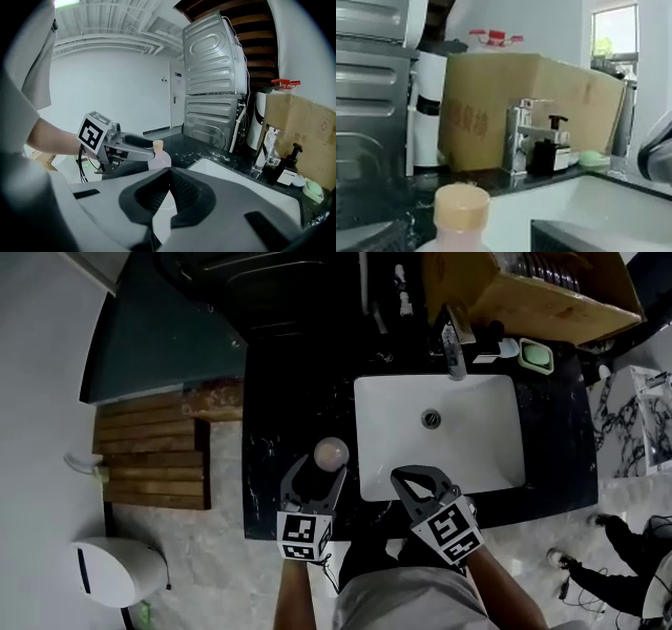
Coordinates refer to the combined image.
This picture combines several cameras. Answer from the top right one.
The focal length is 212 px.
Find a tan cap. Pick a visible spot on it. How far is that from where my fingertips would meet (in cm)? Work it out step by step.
Where the fingertips would meet: at (490, 217), depth ≈ 11.0 cm
Tan cap: at (461, 207), depth ≈ 11.3 cm
Ahead = object depth − fingertip depth = 11.3 − 11.0 = 0.3 cm
Right of the fingertips ≈ -1.5 cm
Down from the fingertips ≈ -0.4 cm
Distance = √(ahead² + right² + down²) = √(0.3² + (-1.5)² + (-0.4)²) = 1.6 cm
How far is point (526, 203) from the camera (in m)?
0.363
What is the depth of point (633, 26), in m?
3.349
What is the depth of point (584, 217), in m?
0.327
